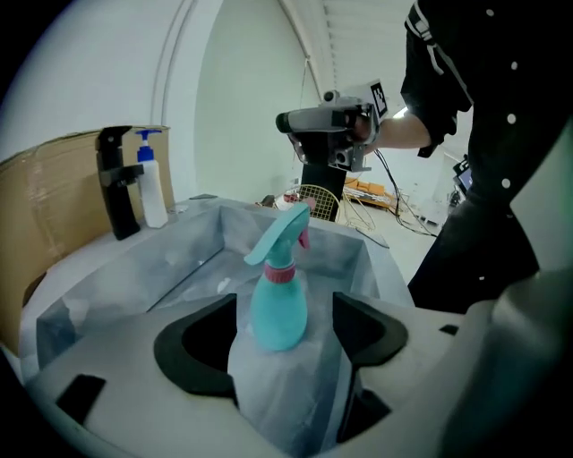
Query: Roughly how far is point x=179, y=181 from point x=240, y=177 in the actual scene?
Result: About 0.572 m.
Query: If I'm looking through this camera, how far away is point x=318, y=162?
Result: About 0.218 m.
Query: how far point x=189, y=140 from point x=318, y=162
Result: About 0.374 m.
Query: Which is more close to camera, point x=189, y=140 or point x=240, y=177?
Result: Point x=189, y=140.
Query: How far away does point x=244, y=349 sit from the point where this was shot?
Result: About 0.170 m.
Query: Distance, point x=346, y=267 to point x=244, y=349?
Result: About 0.264 m.
